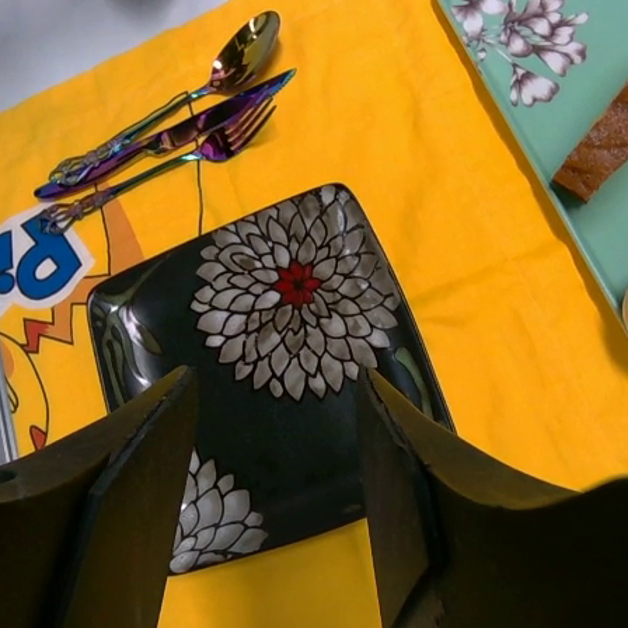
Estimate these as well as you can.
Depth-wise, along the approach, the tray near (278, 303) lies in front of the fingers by 148 mm.
